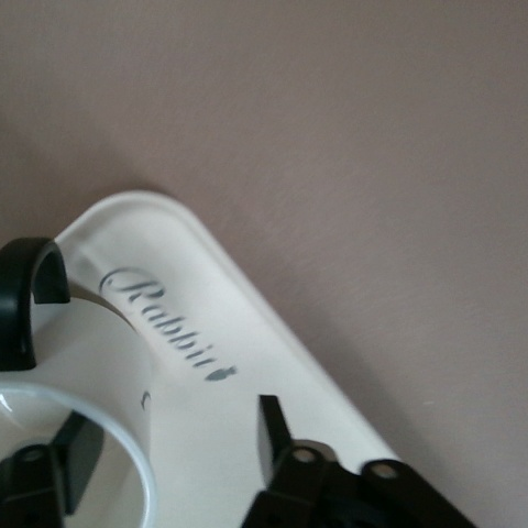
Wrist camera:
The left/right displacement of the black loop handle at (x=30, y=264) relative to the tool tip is 4.8 centimeters left.
